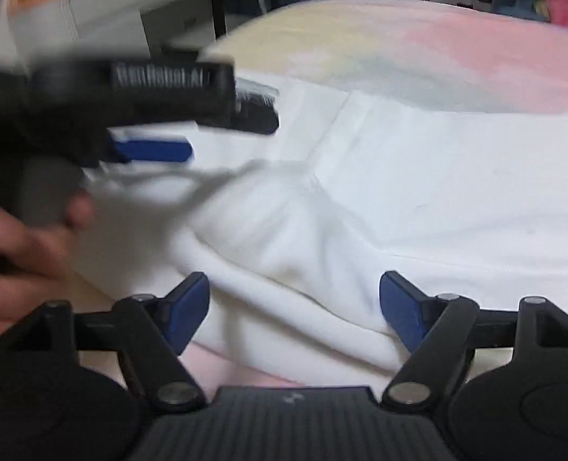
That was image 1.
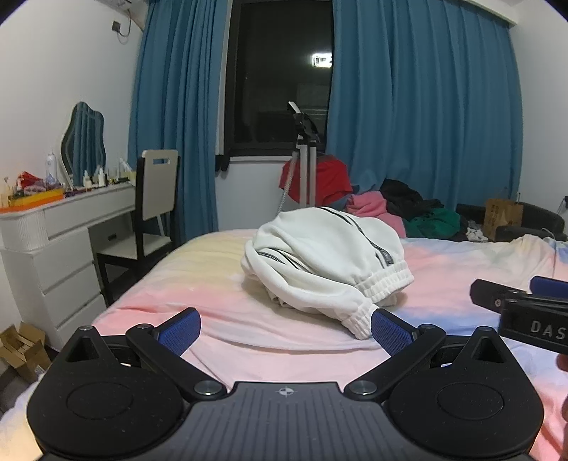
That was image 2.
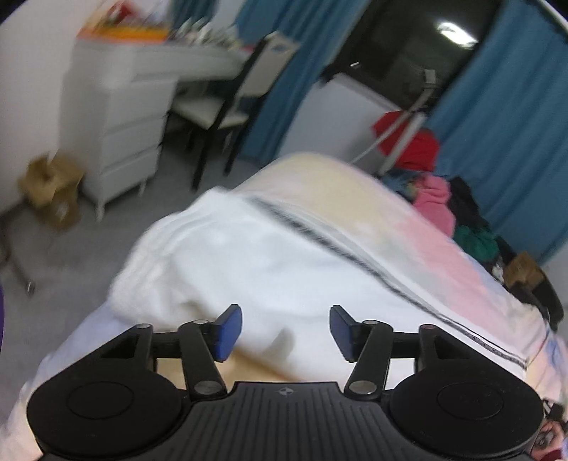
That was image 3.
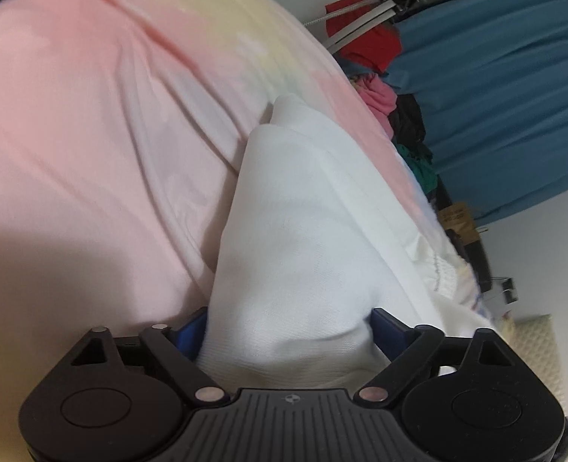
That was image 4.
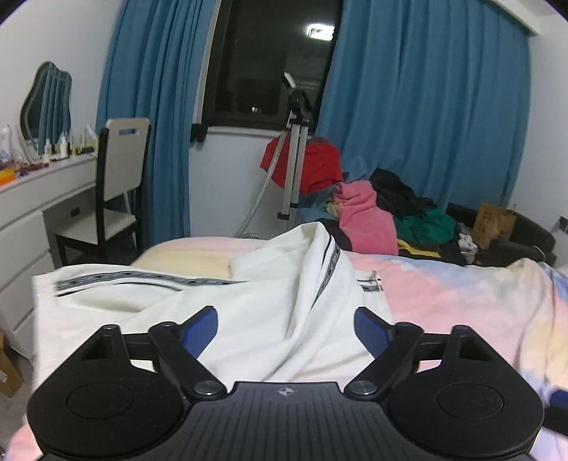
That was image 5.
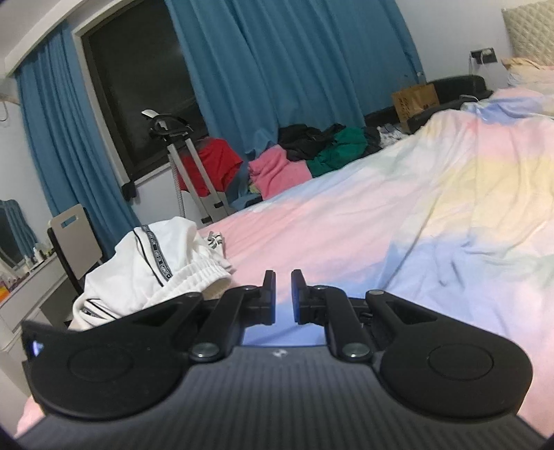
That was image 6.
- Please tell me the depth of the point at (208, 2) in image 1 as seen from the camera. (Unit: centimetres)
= 178.4
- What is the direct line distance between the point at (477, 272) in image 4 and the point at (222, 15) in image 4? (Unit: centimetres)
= 196.5
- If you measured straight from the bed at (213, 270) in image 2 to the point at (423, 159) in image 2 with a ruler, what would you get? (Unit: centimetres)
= 164.1
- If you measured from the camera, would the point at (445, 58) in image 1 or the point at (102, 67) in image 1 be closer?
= point at (102, 67) in image 1
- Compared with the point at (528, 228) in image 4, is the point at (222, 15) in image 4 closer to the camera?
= Yes
